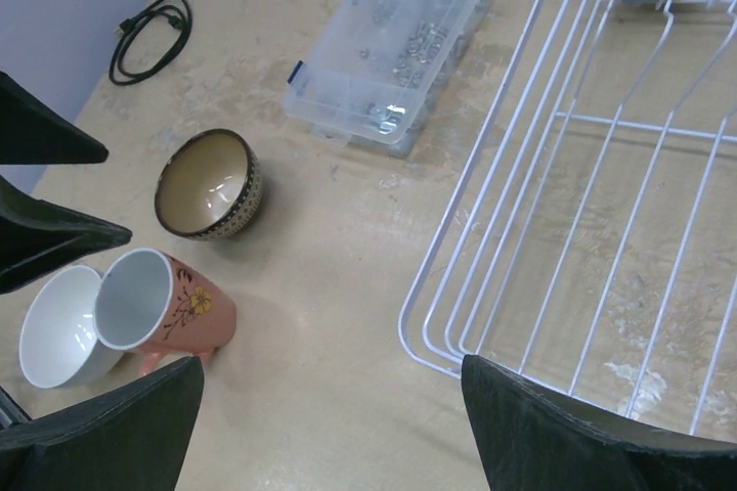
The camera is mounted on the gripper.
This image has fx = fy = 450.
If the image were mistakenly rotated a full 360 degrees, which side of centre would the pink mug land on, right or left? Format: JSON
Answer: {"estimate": "left"}
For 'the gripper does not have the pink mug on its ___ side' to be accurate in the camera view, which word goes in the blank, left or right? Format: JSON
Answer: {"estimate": "right"}
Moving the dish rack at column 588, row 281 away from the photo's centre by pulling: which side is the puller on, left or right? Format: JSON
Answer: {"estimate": "right"}
